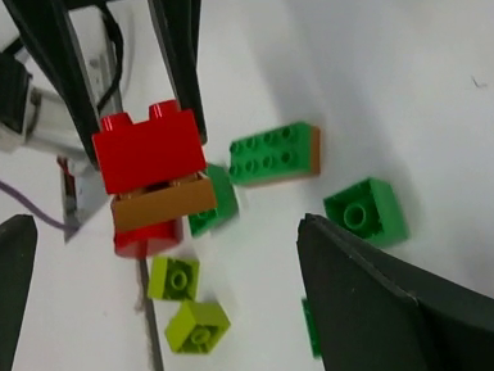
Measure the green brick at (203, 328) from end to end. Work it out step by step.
Real span ≈ 4.0 cm
Opposite edges: (169, 325), (226, 330)
Apparent span = √((226 - 169)² + (330 - 325)²) = 57 px
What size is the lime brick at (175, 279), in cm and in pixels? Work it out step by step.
Real span ≈ 3.7 cm
Opposite edges: (150, 277), (197, 281)
Apparent span = √((197 - 150)² + (281 - 277)²) = 47 px
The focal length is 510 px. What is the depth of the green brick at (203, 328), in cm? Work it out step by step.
Distance from the camera = focal length · real span / apparent span = 510 · 4.0 / 57 = 35.8 cm
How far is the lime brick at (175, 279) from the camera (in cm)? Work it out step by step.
Distance from the camera = focal length · real span / apparent span = 510 · 3.7 / 47 = 40.1 cm
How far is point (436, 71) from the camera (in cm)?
26.7
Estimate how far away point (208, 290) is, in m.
0.370
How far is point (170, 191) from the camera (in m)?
0.152
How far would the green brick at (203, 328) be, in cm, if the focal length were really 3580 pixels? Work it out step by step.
Distance from the camera = focal length · real span / apparent span = 3580 · 4.0 / 57 = 251.2 cm
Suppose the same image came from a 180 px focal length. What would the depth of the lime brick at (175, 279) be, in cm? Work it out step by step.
Distance from the camera = focal length · real span / apparent span = 180 · 3.7 / 47 = 14.2 cm
